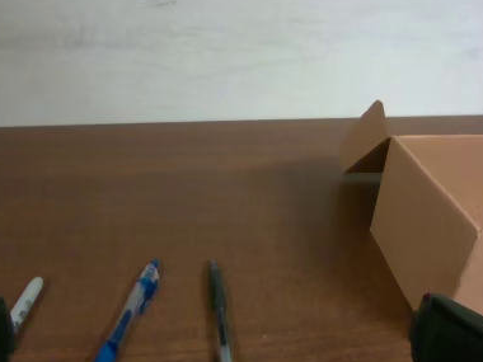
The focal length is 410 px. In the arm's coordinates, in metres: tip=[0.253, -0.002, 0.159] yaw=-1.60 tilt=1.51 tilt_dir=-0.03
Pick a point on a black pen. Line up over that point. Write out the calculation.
Black pen: pixel (215, 285)
Spot straight below the gripper: below the picture
Error right in the picture ≈ -0.003 m
Error up in the picture ≈ 0.175 m
Picture right, in the arm's axes = (cos(yaw), sin(yaw)) = (cos(-1.60), sin(-1.60)) = (-0.029, -1.000)
Picture up, in the arm's axes = (-sin(yaw), cos(yaw)) = (1.000, -0.029)
Move = error right × picture right + error up × picture up = -0.003 × (-0.029, -1.000) + 0.175 × (1.000, -0.029) = (0.175, -0.002) m
Target = tip + move = (0.253, -0.002) + (0.175, -0.002) = (0.428, -0.004) m
Distance to move = √(0.175² + (-0.002)²) = 0.175 m
Already lined up (within 0.02 m)? 0.175 ≥ 0.02, so no
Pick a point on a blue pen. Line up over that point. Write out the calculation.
Blue pen: pixel (145, 286)
Spot straight below the gripper: below the picture
Error right in the picture ≈ -0.058 m
Error up in the picture ≈ 0.171 m
Picture right, in the arm's axes = (cos(yaw), sin(yaw)) = (cos(-1.60), sin(-1.60)) = (-0.029, -1.000)
Picture up, in the arm's axes = (-sin(yaw), cos(yaw)) = (1.000, -0.029)
Move = error right × picture right + error up × picture up = -0.058 × (-0.029, -1.000) + 0.171 × (1.000, -0.029) = (0.173, 0.053) m
Target = tip + move = (0.253, -0.002) + (0.173, 0.053) = (0.426, 0.051) m
Distance to move = √(0.173² + 0.053²) = 0.181 m
Already lined up (within 0.02 m)? 0.181 ≥ 0.02, so no
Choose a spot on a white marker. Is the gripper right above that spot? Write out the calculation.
White marker: pixel (20, 309)
Spot straight below the gripper: below the picture
Error right in the picture ≈ -0.146 m
Error up in the picture ≈ 0.147 m
Picture right, in the arm's axes = (cos(yaw), sin(yaw)) = (cos(-1.60), sin(-1.60)) = (-0.029, -1.000)
Picture up, in the arm's axes = (-sin(yaw), cos(yaw)) = (1.000, -0.029)
Move = error right × picture right + error up × picture up = -0.146 × (-0.029, -1.000) + 0.147 × (1.000, -0.029) = (0.151, 0.142) m
Target = tip + move = (0.253, -0.002) + (0.151, 0.142) = (0.404, 0.140) m
Distance to move = √(0.151² + 0.142²) = 0.207 m
Lined up (within 0.02 m)? 0.207 ≥ 0.02, so no
